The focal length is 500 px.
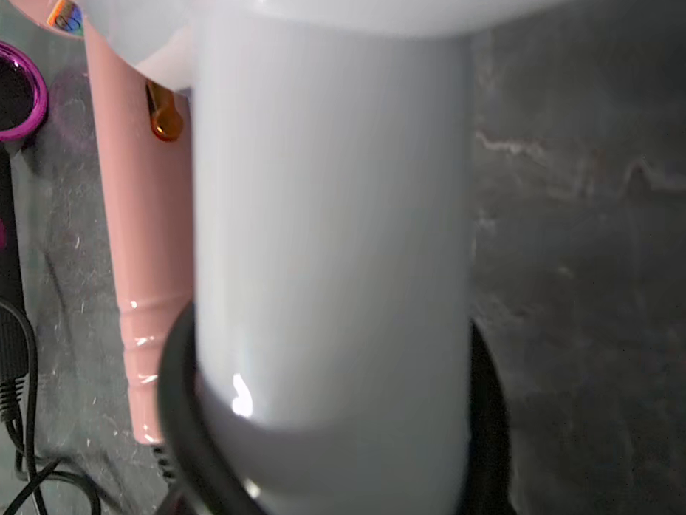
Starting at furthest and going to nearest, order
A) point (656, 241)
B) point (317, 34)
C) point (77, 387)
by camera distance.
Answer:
1. point (77, 387)
2. point (656, 241)
3. point (317, 34)

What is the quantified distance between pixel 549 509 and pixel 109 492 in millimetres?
238

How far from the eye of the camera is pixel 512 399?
0.109 metres

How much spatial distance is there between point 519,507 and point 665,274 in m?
0.053

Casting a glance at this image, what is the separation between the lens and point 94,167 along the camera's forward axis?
29.5 cm

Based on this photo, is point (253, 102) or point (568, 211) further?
point (568, 211)

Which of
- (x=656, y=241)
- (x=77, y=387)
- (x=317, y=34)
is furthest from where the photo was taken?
(x=77, y=387)

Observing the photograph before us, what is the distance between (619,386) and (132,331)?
148 mm

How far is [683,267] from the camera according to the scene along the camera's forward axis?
87mm

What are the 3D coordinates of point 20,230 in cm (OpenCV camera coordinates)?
(-28.2, -2.3, 42.0)

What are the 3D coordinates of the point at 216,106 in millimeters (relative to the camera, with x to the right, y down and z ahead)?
(-13, -14, 49)

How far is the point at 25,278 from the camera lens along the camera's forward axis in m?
0.401

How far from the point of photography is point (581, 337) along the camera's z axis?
9.9 centimetres

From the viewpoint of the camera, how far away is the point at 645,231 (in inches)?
3.57

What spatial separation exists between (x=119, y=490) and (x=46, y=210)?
0.691 ft

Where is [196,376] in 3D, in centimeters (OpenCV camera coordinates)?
(-1.6, 1.2, 5.5)

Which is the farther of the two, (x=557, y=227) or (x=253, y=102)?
(x=557, y=227)

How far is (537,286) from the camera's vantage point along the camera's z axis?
4.12 inches

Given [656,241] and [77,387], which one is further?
[77,387]

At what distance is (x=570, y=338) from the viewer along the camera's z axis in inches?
3.95

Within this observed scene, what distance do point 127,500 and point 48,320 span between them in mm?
163

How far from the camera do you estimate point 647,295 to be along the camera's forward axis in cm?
9.1

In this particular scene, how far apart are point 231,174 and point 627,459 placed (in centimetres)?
8.7
